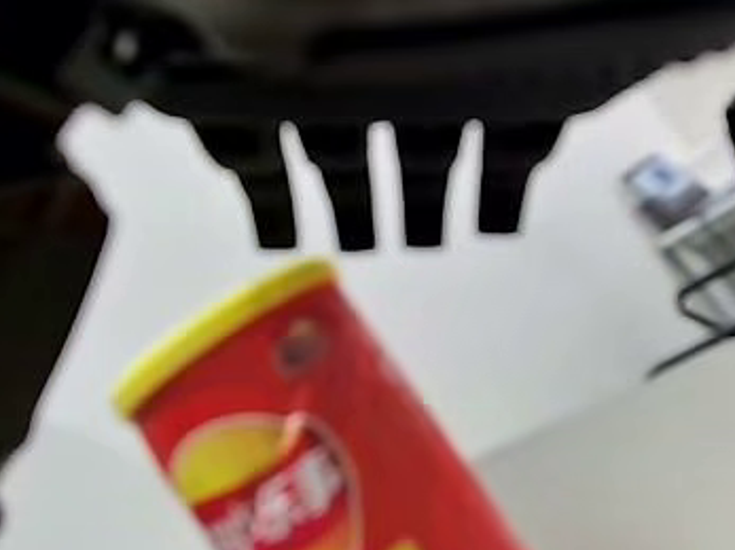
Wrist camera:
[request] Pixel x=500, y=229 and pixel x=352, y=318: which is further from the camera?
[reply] Pixel x=352, y=318
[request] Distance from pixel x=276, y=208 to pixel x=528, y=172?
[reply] 4.6 cm
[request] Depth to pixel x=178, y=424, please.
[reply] 15.5 cm
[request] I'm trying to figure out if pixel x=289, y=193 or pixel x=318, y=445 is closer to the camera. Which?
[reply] Pixel x=289, y=193
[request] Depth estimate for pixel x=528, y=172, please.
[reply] 10.3 cm
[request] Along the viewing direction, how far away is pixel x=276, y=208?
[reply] 11.8 cm
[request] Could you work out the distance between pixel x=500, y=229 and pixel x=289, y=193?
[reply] 4.0 cm
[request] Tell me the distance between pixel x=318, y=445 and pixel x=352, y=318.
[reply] 3.2 cm
